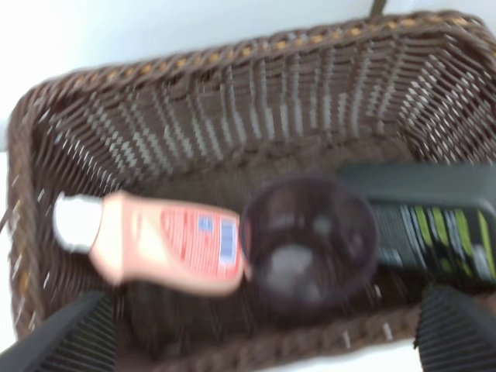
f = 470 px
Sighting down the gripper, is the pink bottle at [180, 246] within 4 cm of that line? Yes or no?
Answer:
no
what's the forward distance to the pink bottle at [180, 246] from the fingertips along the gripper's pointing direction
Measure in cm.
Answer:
13.9 cm
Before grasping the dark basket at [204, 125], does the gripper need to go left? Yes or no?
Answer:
yes
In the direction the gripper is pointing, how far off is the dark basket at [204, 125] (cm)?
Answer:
21.4 cm
